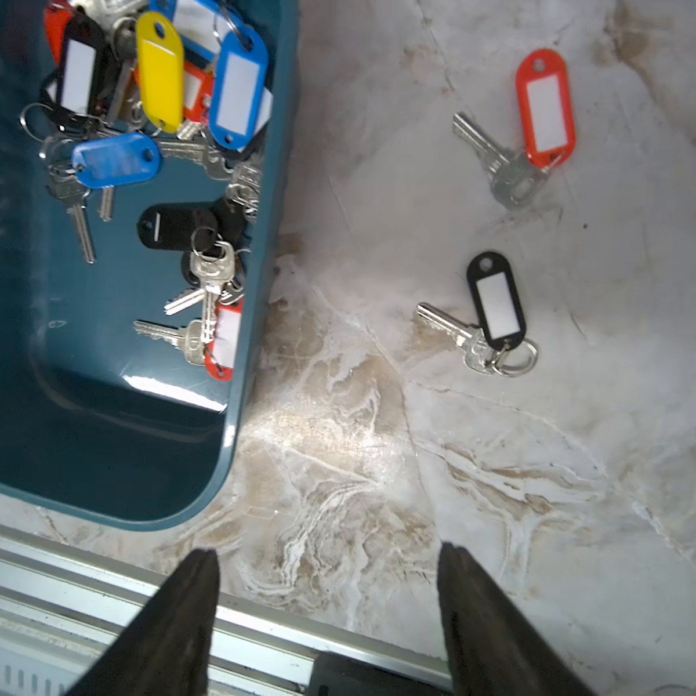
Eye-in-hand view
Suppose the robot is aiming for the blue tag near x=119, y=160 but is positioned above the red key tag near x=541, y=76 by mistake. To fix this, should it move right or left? Left
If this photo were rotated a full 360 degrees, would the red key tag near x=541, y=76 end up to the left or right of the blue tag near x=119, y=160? Right
